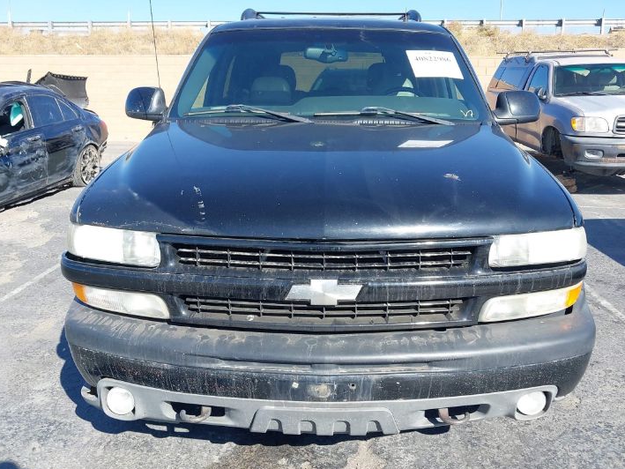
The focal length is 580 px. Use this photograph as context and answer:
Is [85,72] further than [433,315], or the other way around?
[85,72]

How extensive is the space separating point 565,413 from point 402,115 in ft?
5.92

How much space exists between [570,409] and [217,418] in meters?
1.93

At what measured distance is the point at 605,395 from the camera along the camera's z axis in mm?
3199

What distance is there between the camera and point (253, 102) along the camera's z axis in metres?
3.41

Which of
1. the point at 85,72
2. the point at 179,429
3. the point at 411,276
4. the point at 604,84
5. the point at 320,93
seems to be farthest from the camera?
the point at 85,72

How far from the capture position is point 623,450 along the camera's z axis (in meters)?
2.73

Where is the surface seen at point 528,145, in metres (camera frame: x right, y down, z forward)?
(3.68, -1.53, 9.84)

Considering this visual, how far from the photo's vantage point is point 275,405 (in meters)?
2.14

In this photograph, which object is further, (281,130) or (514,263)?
(281,130)

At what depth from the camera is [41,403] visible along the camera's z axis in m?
3.17

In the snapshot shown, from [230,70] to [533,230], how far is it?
2222 mm

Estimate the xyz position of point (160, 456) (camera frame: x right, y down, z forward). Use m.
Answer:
(-0.70, 1.02, 2.73)

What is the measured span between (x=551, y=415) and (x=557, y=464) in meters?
0.42

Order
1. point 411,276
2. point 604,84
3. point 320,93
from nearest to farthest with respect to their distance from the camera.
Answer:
point 411,276 < point 320,93 < point 604,84

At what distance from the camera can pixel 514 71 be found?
11.2 meters

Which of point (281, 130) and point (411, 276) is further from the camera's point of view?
point (281, 130)

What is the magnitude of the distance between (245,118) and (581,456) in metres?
2.39

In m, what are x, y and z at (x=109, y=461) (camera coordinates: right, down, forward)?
(-0.92, 1.03, 2.69)

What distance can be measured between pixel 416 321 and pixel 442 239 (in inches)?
13.0

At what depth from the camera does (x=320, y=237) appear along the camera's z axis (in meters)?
2.08

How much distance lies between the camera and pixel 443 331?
2221 mm

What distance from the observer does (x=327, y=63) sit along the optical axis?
3.66 metres
